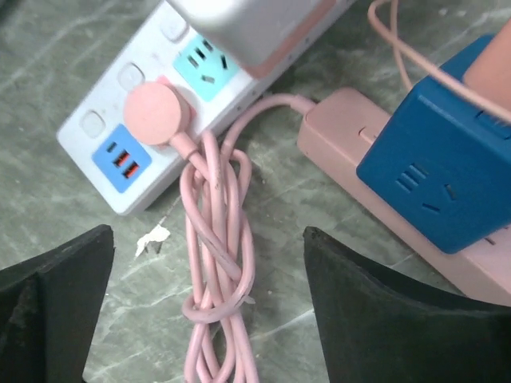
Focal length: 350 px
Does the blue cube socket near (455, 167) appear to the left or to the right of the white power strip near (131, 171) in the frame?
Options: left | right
right
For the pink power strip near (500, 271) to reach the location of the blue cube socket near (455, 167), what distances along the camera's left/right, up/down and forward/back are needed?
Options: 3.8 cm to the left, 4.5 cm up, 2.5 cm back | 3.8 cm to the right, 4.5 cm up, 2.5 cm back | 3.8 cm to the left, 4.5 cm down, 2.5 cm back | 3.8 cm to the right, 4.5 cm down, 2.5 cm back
3.8 cm to the left, 4.5 cm up, 2.5 cm back
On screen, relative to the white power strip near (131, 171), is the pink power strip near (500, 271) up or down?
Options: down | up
down
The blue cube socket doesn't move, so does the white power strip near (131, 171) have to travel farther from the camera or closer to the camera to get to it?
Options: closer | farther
closer
